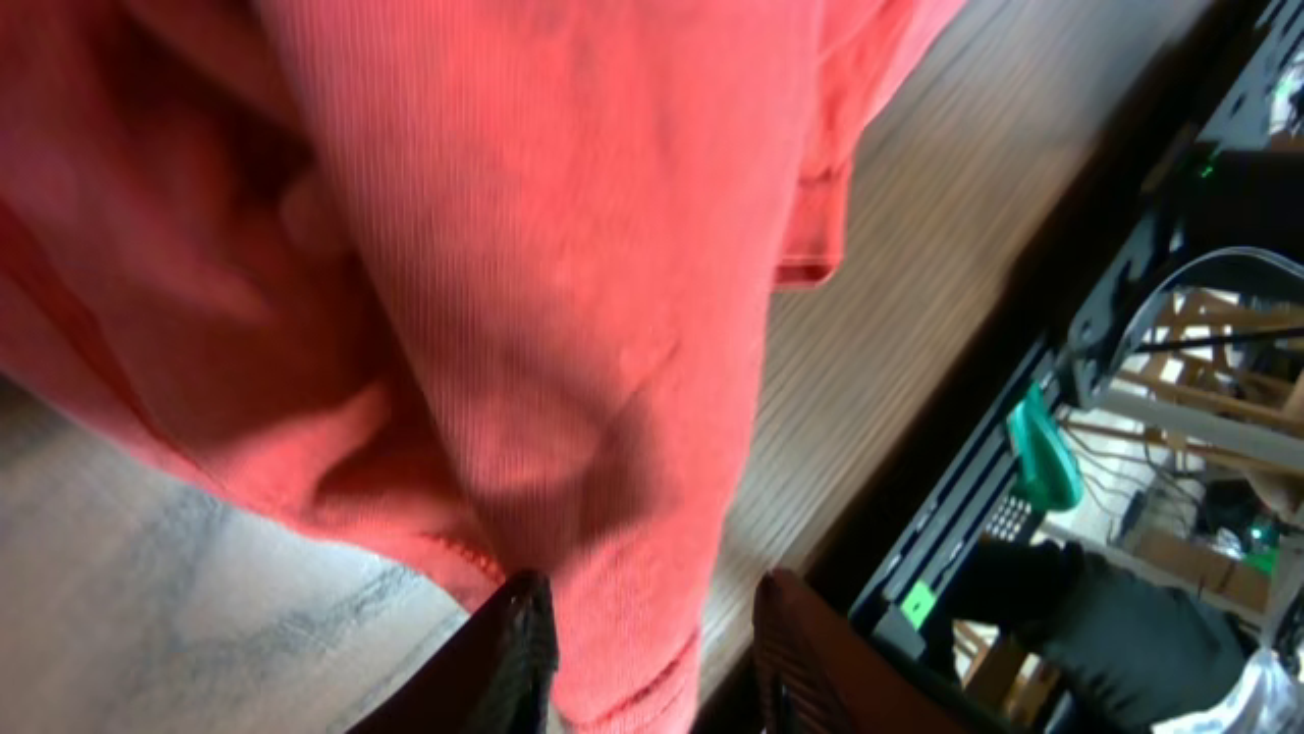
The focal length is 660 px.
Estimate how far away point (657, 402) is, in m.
0.103
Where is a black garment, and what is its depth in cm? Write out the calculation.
Pixel: (1148, 651)
Edge pixels: (1072, 689), (1109, 566)
Apparent span = sqrt((1109 - 1072)^2 + (689 - 566)^2) = 128 px
Physical span: about 16.3 cm
Distance = focal length * physical span / apparent span = 660 * 16.3 / 128 = 84.0 cm
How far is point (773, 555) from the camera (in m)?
0.234
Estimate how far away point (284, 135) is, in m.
0.100
